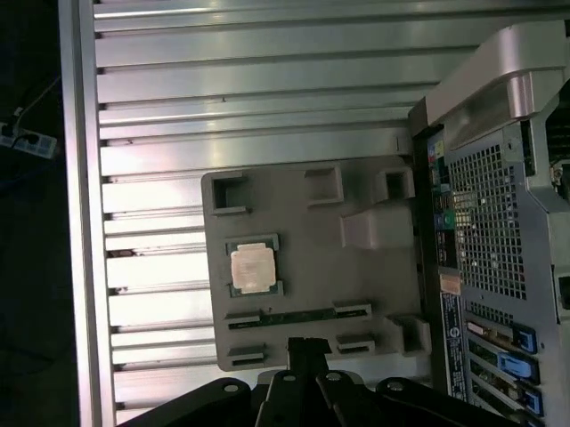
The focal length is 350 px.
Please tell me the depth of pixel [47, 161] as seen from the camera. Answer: 1.162m
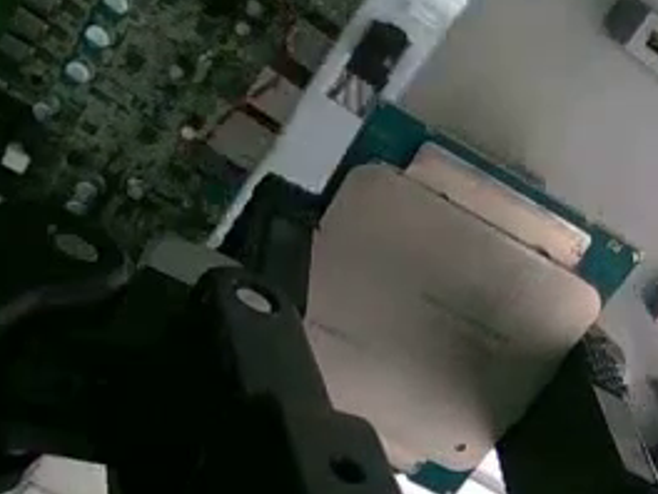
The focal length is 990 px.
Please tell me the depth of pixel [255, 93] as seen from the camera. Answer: 0.337m
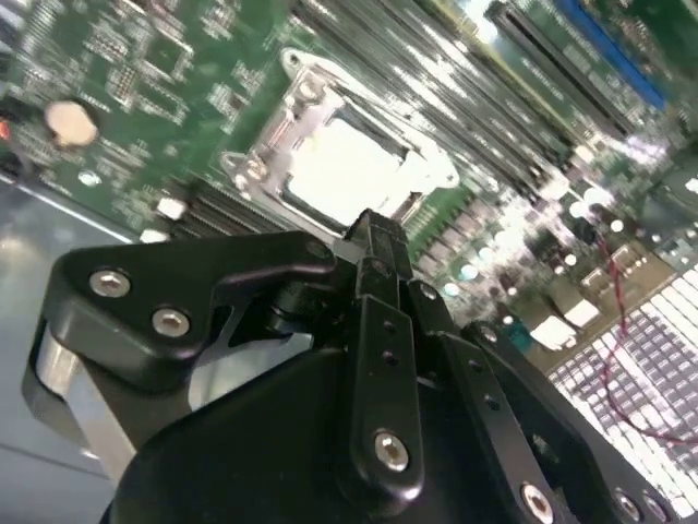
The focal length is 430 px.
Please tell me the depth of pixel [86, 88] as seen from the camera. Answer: 0.191m
